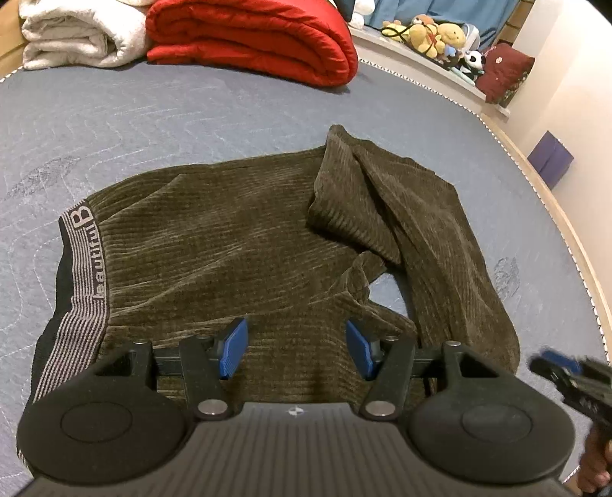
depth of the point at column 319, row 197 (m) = 0.33
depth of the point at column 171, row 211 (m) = 0.30
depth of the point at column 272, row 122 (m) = 0.51
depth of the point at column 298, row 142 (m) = 0.49
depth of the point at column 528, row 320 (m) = 0.39
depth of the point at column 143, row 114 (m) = 0.43
